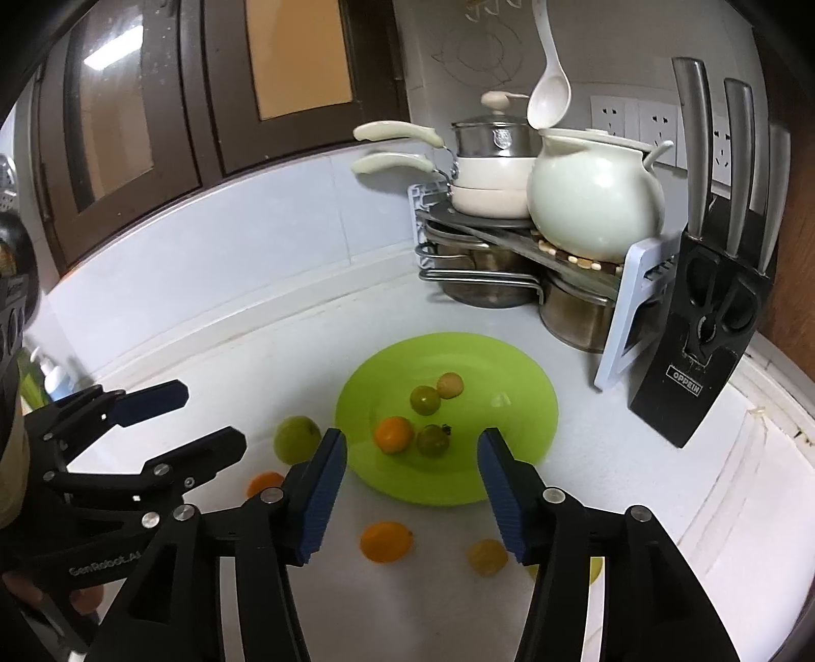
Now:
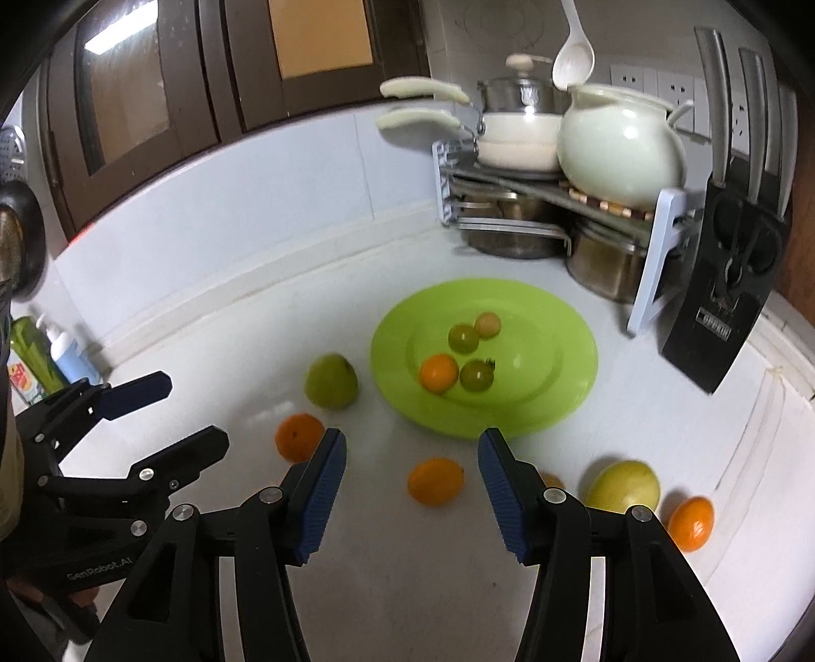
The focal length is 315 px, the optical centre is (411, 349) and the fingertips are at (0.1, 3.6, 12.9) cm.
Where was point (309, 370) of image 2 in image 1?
[277, 430]
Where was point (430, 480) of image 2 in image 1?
[381, 541]
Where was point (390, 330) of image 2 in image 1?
[359, 386]
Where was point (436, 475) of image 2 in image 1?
[386, 537]
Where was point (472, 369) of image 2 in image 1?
[428, 434]
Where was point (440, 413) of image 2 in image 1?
[395, 478]
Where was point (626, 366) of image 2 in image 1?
[592, 421]
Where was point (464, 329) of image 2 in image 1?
[426, 392]
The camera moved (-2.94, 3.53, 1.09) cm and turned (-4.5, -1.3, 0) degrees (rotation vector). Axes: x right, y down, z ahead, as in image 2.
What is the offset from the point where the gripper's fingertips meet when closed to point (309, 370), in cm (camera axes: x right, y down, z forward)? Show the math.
In image 1: (277, 430)
Lens distortion: too large to triangulate
Depth ≈ 25.8 cm
Right of the camera ≈ -8.7 cm
Down from the camera ≈ 1.8 cm
From the fingertips = (right, down, depth) − fingertips = (-8.7, 1.8, 25.8) − (0.1, 3.6, 12.9) = (-8.8, -1.8, 12.9) cm
Would the fingertips close on that exact spot? no
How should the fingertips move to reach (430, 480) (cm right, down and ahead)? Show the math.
In image 1: (381, 541)
Lens distortion: too large to triangulate
Depth ≈ 18.8 cm
Right of the camera ≈ 1.2 cm
Down from the camera ≈ 8.4 cm
From the fingertips = (right, down, depth) − fingertips = (1.2, 8.4, 18.8) − (0.1, 3.6, 12.9) = (1.1, 4.8, 5.9) cm
Would the fingertips close on that exact spot? no
